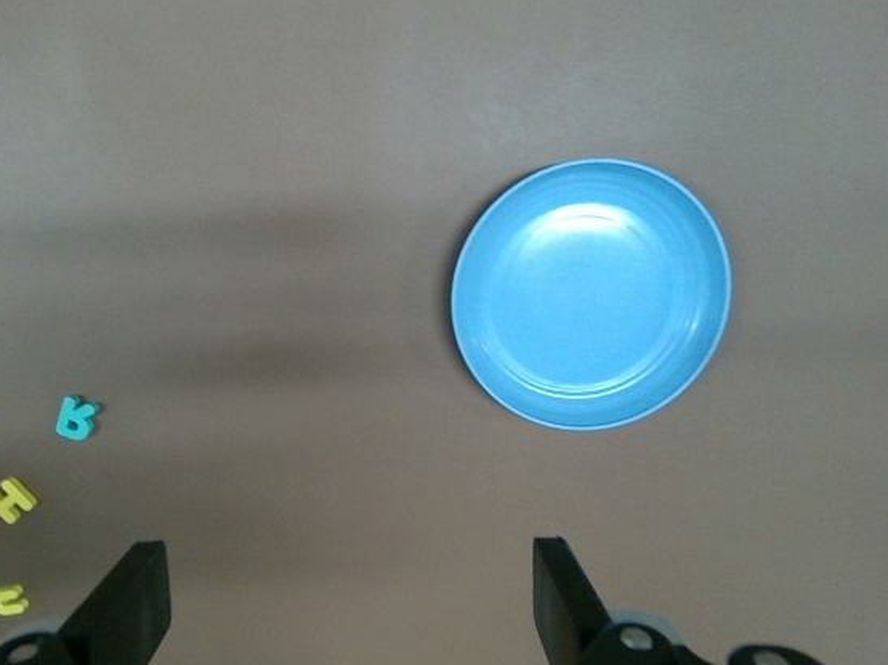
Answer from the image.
### How far should I advance the hand so its fingertips are level with the blue plate seen at (590,302)? Round it.
Around 30 cm.

### Could you work out how far sideways the hand must move to line up with the blue plate seen at (590,302)? Round it.
Right: 16 cm.

### Teleop question: on the wrist feed, do I drive up or down to aim at the blue plate seen at (590,302)?
Up.

